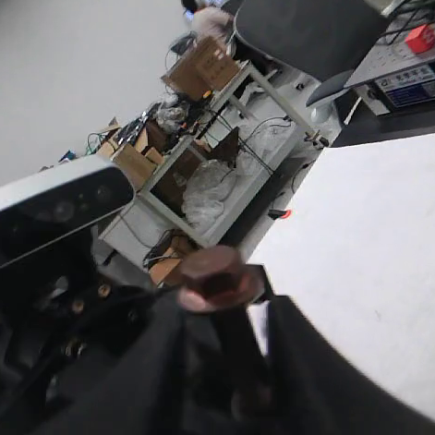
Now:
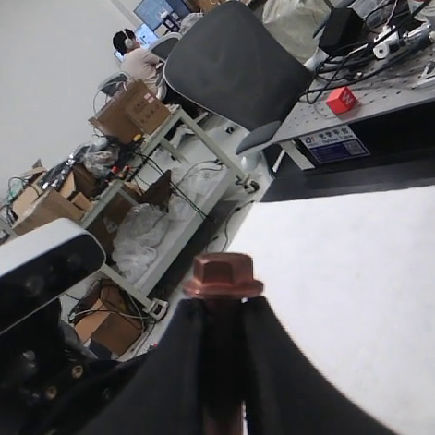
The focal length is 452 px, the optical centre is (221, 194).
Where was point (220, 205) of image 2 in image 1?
[287, 162]
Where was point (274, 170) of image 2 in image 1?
[346, 123]
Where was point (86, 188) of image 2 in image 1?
[158, 143]
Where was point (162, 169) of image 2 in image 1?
[230, 126]
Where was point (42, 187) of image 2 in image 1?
[117, 143]
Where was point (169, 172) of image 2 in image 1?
[237, 129]
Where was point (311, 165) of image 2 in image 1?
[386, 110]
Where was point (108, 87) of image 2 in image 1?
[178, 46]
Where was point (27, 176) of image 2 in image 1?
[104, 133]
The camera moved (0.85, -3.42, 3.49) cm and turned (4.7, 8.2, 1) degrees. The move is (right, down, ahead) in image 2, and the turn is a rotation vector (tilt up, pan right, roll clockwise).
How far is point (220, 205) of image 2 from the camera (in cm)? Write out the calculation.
Match in image 1: (287, 162)
Lens distortion: small
Corrected for the turn = (287, 162) rotated by (-4.7, -8.2, -1) degrees = (221, 199)
Disparity in y = 199 - 205 = -6 px, too small to triangulate
Estimated depth: about 272.9 cm
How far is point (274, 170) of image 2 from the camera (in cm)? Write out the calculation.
Match in image 1: (346, 123)
Lens distortion: small
Corrected for the turn = (346, 123) rotated by (-4.7, -8.2, -1) degrees = (277, 161)
Disparity in y = 161 - 170 = -9 px, too small to triangulate
Estimated depth: about 161.7 cm
